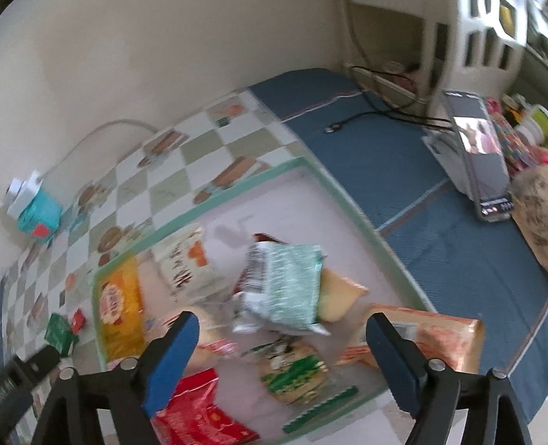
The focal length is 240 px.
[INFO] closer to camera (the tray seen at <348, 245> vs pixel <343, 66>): The tray seen at <348, 245>
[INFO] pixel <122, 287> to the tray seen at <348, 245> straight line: 22.8 cm
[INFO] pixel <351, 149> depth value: 29.7 cm
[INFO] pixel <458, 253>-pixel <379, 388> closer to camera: Pixel <379, 388>
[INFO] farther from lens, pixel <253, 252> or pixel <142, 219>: Pixel <142, 219>
